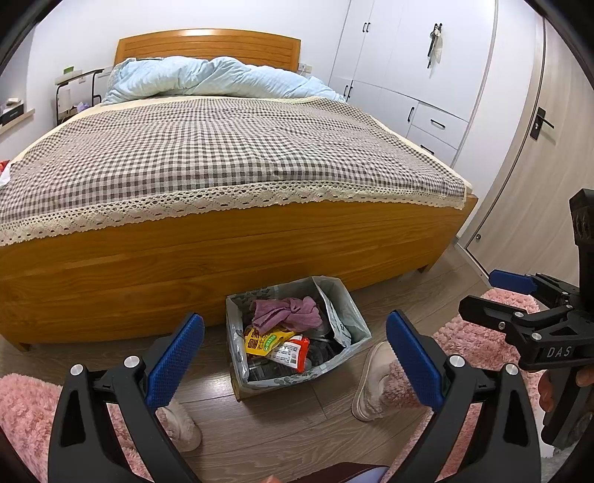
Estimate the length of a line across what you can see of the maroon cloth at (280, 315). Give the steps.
Actual span ≈ 12.1 cm
Opposite edges: (254, 317), (318, 313)
Span in the image = √((318 - 254)² + (317 - 313)²) = 64 px
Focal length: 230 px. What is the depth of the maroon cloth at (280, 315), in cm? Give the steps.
Depth = focal length × actual span / span in the image = 230 × 12.1 / 64 = 43.5 cm
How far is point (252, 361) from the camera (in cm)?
38.9
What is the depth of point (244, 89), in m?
0.910
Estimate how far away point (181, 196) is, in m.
0.269
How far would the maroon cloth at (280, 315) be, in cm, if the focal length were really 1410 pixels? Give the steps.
Depth = focal length × actual span / span in the image = 1410 × 12.1 / 64 = 266.6 cm
